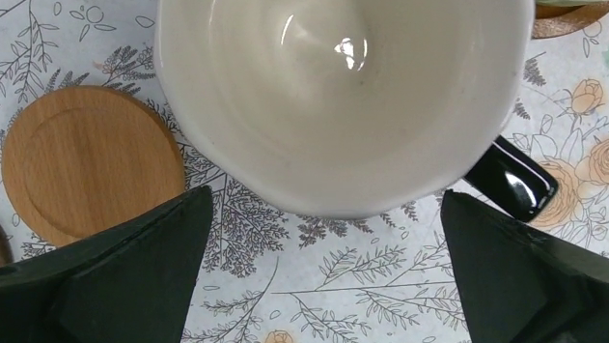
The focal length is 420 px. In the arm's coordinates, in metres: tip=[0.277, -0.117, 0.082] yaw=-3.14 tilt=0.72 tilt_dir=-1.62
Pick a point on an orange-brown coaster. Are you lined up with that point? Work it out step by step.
Orange-brown coaster: pixel (93, 159)
Spot straight below the gripper: (321, 163)
Offset right in the picture: about -0.116 m
Offset up in the picture: about 0.003 m
Picture right, in the arm's axes = (cos(yaw), sin(yaw)) = (cos(-3.14), sin(-3.14)) = (-1.000, -0.002)
Picture up, in the arm's axes = (-sin(yaw), cos(yaw)) = (0.002, -1.000)
Move = offset right * picture right + offset up * picture up = -0.116 * (-1.000, -0.002) + 0.003 * (0.002, -1.000) = (0.116, -0.003) m
New position = tip + move = (0.277, -0.117) + (0.116, -0.003) = (0.393, -0.120) m
Length of the move = sqrt(0.116^2 + (-0.003)^2) = 0.116 m
Lined up (within 0.02 m)? 0.116 >= 0.02, so no
